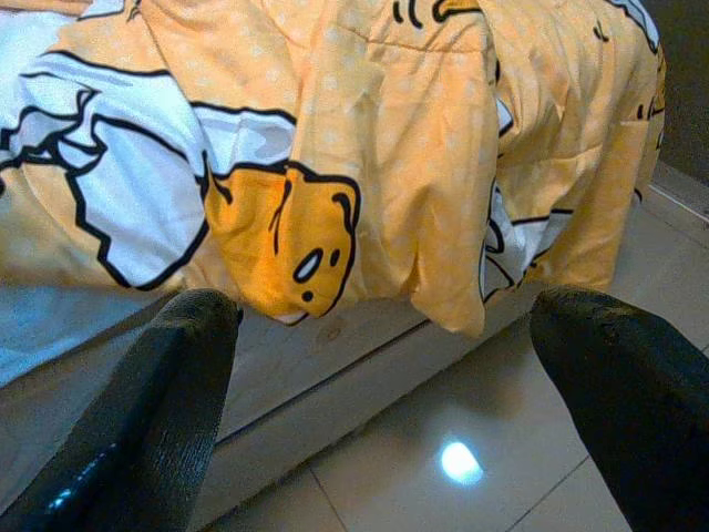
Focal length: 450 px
Quick one: depth of the surface at x=212, y=110? about 13.1 in
Need depth of the surface at x=598, y=331 from the camera. about 3.0 in
Tell me the distance from the viewpoint to the surface at x=447, y=113. about 14.1 in
How far does the surface at x=176, y=372 lie from the point of view of this shot? about 2.7 in
How do the surface at x=511, y=110 and the surface at x=261, y=229 compare, which is closer to the camera? the surface at x=261, y=229
how far is the surface at x=212, y=110 from the surface at x=365, y=331 in real life about 11.3 in
